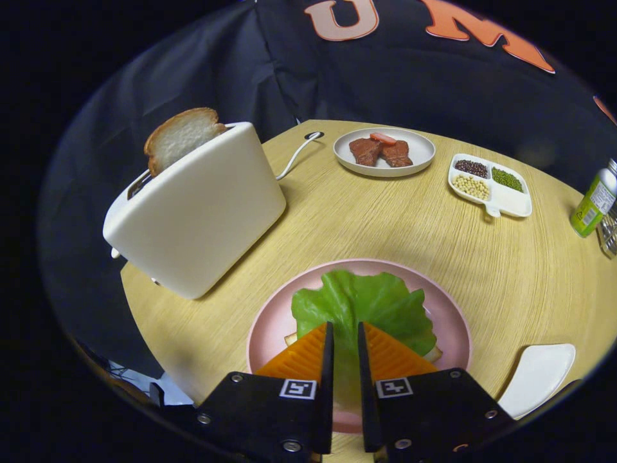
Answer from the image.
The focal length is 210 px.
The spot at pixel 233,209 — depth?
0.237 meters.
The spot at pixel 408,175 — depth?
0.328 meters.
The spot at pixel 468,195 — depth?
0.242 meters.
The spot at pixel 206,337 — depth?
0.222 meters.
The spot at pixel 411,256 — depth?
0.224 meters.
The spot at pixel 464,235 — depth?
0.219 meters.
